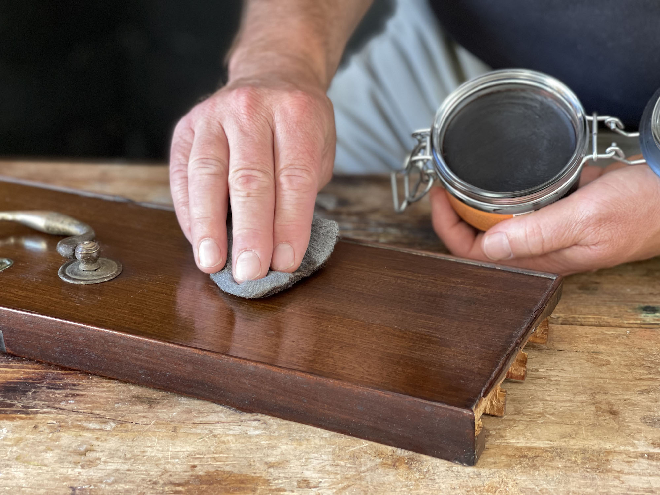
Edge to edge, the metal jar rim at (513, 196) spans 8.4 centimeters.
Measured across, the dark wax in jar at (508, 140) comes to 7.3 centimeters.
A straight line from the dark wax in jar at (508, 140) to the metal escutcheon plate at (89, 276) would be 23.7 centimeters long.
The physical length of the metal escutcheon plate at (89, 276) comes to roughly 3.4 centimeters.
